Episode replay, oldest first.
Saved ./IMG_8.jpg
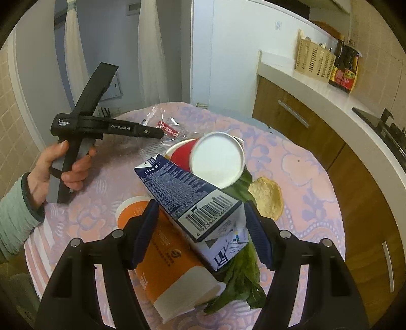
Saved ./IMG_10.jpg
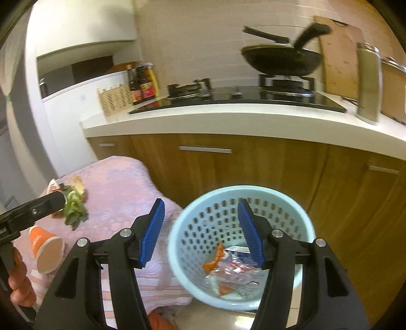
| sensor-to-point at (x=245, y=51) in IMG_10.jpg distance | 15.8 inches |
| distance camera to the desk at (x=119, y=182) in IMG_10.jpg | 13.4 inches |
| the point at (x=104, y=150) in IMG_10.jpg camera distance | 25.4 inches |
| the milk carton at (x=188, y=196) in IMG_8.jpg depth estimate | 4.2 inches |
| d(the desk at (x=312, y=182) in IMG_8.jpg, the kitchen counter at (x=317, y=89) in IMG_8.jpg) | 10.4 inches |
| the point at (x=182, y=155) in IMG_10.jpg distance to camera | 17.7 inches |
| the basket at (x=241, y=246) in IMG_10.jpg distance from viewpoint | 17.1 inches |
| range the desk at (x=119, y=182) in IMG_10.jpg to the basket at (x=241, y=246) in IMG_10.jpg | 15.7 inches |
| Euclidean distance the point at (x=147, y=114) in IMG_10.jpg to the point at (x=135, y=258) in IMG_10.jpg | 18.4 inches |
